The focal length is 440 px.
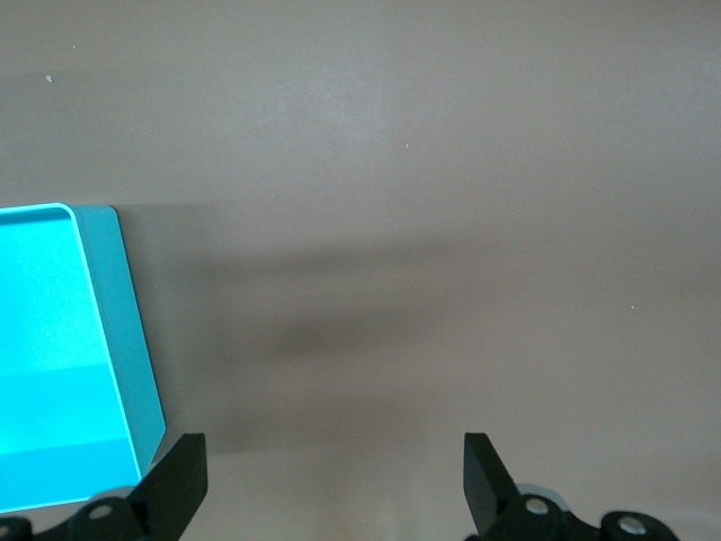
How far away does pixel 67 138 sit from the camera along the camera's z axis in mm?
483

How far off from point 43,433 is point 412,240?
542 mm

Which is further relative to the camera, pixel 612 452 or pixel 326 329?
pixel 612 452

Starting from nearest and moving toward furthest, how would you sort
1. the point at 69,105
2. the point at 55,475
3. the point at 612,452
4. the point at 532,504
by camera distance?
the point at 532,504 < the point at 69,105 < the point at 55,475 < the point at 612,452

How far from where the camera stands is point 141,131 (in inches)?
19.17

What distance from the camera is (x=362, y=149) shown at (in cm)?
50.8

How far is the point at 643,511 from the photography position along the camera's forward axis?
26.25 inches

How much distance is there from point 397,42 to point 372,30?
0.098 feet

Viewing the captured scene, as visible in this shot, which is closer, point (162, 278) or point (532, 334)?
point (162, 278)

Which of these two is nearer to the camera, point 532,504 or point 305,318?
point 532,504

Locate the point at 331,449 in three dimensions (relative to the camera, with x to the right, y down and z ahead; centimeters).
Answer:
(-4.5, 24.0, 60.1)

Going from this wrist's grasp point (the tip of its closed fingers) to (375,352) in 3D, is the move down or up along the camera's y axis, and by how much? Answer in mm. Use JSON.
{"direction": "down", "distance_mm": 38}

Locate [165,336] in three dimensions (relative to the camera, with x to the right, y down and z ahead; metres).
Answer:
(-0.250, 0.077, 0.546)

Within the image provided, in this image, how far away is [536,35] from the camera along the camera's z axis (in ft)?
1.610

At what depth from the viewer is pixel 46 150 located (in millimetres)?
485

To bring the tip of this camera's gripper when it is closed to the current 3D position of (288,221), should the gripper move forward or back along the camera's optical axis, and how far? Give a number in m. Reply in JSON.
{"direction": "forward", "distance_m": 0.358}

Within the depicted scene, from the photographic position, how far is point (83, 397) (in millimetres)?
559

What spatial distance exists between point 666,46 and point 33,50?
0.705m

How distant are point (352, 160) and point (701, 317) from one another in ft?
1.703

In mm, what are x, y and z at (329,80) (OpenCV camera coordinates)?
(-39, -218, 487)

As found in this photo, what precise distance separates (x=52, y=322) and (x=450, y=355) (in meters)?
0.503

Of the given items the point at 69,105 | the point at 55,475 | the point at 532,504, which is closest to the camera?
the point at 532,504

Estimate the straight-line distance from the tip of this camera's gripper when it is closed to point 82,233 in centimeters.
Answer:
38.0

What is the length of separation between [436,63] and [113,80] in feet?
1.172

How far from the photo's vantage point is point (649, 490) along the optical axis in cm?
65.8

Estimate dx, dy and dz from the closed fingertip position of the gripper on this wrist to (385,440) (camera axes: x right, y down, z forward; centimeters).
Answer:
(4.1, 16.6, 44.0)

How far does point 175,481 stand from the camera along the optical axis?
0.126m
